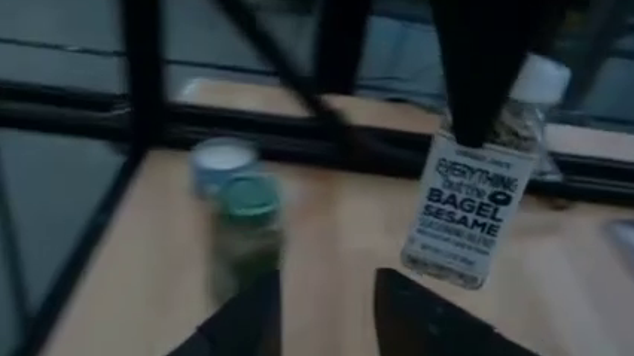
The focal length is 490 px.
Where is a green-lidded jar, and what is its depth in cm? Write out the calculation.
Location: (247, 225)
Endpoints: (212, 239), (283, 239)
Span in the image = 283 - 212 = 71 px
True span ≈ 4.7 cm
Distance from the camera = focal length * true span / span in the image = 490 * 4.7 / 71 = 32.4 cm
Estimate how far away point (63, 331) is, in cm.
33.9
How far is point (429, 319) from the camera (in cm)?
7.9
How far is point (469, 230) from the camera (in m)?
0.225
